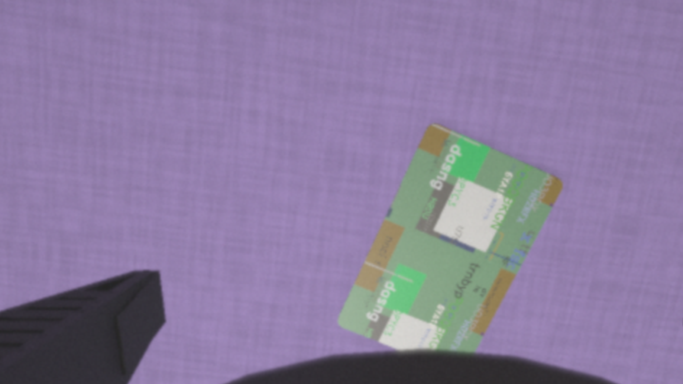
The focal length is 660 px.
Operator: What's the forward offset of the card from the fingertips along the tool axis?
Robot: 0.104 m.
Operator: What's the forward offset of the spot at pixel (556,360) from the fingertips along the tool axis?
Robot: 0.106 m.
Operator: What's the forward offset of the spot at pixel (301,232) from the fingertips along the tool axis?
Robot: 0.103 m.
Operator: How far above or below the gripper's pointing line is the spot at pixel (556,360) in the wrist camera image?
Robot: Down: 0.081 m.
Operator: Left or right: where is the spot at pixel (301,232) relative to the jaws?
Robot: Left.
